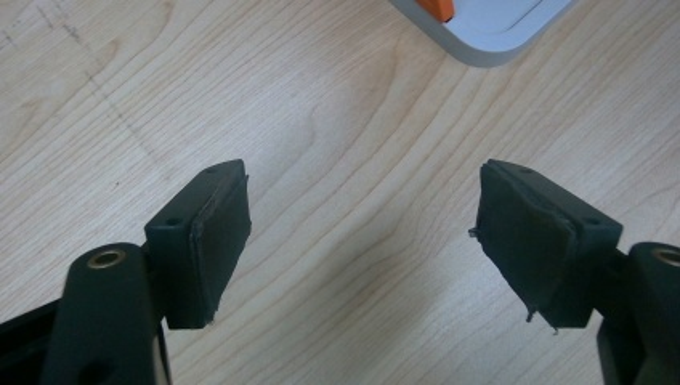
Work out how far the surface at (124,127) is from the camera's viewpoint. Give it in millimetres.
Roughly 165 mm
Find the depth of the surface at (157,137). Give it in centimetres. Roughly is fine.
Roughly 16 cm
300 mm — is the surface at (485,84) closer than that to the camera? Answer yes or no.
Yes
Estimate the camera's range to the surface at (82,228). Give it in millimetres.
Roughly 155 mm
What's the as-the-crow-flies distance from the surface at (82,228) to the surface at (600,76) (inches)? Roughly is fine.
Roughly 10 in
